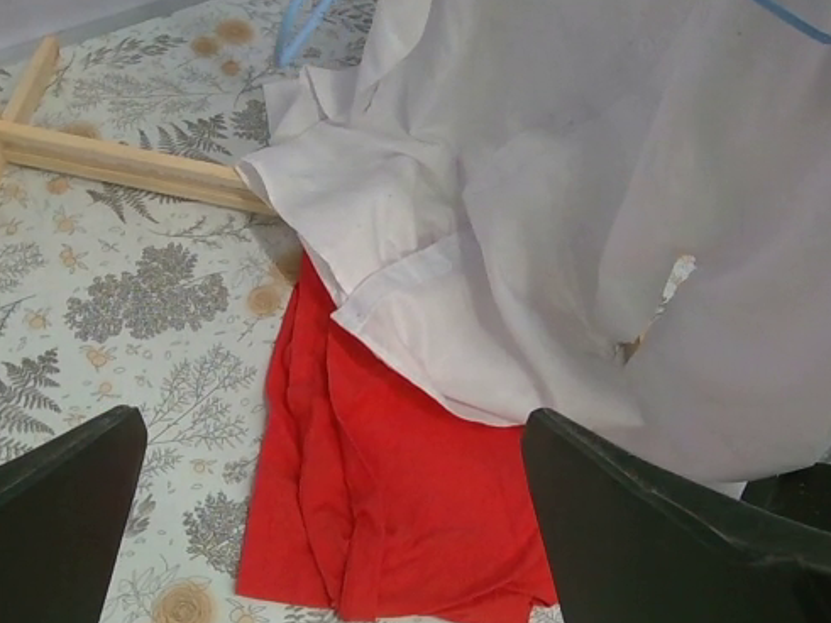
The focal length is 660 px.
Does the TCP fall short of the red cloth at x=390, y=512 after 30 cm along its heading? (Y/N)
Answer: N
What left-right shift would put the TCP in line with the red cloth in cm? No need to be exact. Count right as positive.
Answer: 3
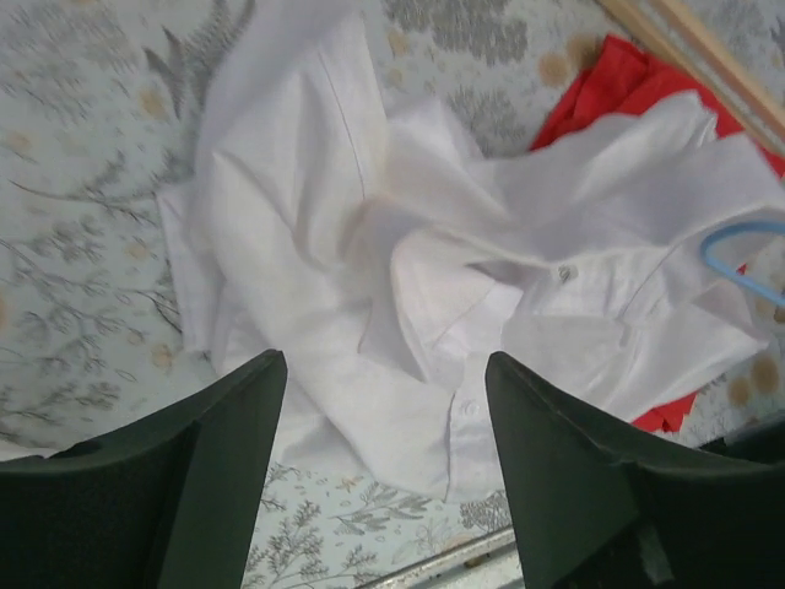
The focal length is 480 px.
Does the TCP fall short of the red cloth at x=628, y=80 after 20 cm along its heading? (Y/N)
Answer: Y
What left-right shift would put the TCP in line with the red cloth at x=628, y=80 in cm? No need to be exact. Use signs: + is right.
Answer: 20
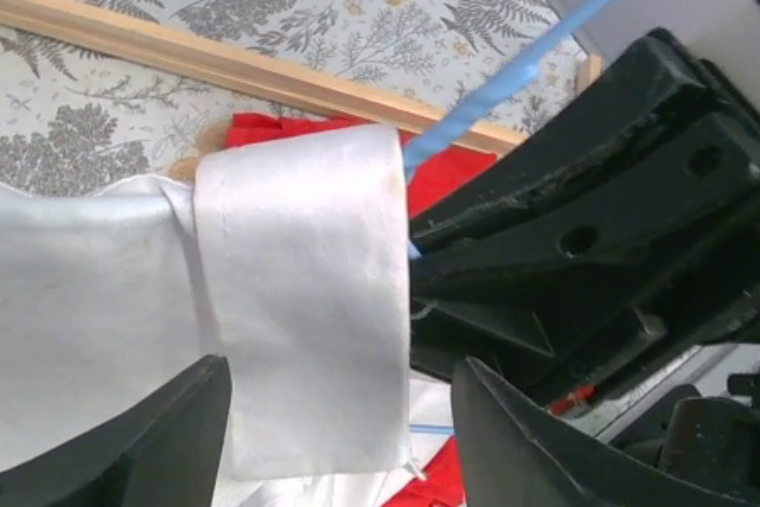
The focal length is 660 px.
Does the TCP fall short of the red cloth at x=454, y=167 after 16 cm along its heading? (Y/N)
Answer: Y
What left-right shift would put the TCP in line with the red cloth at x=454, y=167 in cm? No need to be exact. Use signs: + is right.
Answer: 9
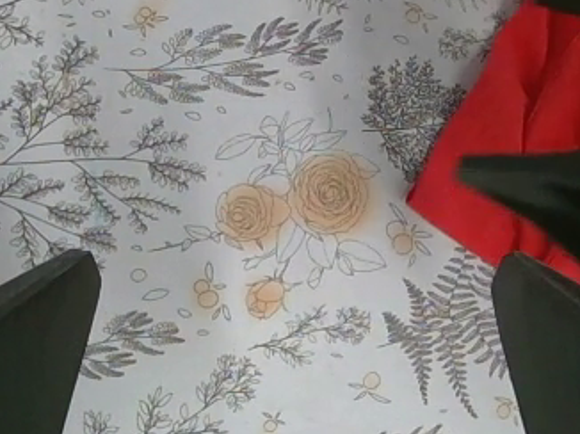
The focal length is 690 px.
Does the TCP fall short of the red cloth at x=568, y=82 after 30 cm along its heading? (Y/N)
Answer: N
What left-right shift would put the TCP in line with the red cloth in cm? No need to be exact. Count right as positive.
Answer: 14
